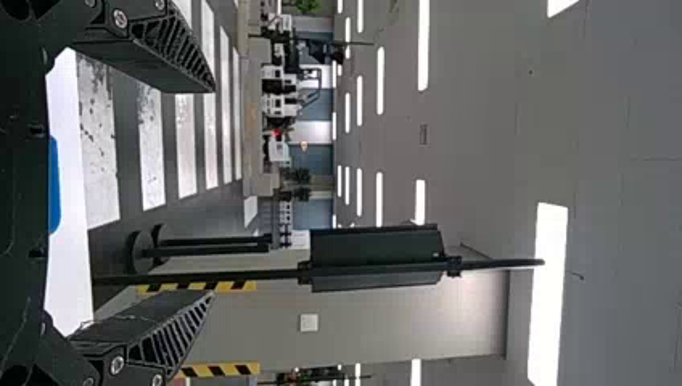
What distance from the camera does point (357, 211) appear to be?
8294mm

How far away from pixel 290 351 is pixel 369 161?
5255 millimetres

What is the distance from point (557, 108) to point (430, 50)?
2.254m

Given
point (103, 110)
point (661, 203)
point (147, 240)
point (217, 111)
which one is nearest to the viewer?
point (661, 203)

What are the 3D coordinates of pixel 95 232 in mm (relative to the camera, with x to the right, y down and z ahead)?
(-1289, 217, 1808)

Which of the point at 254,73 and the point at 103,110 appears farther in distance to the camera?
the point at 254,73

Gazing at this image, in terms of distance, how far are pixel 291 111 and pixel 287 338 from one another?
6741 millimetres

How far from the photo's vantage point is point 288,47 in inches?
325.61

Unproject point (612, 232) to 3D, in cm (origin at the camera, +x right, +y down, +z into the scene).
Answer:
(135.9, 20.9, 173.4)

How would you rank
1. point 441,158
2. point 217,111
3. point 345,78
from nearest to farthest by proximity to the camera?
point 441,158 → point 217,111 → point 345,78

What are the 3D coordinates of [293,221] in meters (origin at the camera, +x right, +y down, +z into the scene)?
(-1.453, 0.909, 10.517)

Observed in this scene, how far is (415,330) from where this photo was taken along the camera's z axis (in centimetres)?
253.2

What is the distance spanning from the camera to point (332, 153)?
10.535 m

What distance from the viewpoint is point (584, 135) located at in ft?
6.240

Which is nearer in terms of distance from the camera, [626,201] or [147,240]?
[626,201]

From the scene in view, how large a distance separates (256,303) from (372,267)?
1070 millimetres

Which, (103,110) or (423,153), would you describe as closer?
(103,110)

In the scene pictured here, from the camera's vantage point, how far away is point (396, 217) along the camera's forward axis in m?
5.458

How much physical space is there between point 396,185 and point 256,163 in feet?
8.955

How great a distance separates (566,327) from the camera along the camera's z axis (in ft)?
6.644

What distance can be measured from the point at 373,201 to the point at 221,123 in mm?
3363

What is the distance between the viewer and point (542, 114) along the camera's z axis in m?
2.220

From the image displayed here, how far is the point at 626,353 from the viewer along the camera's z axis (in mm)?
1659
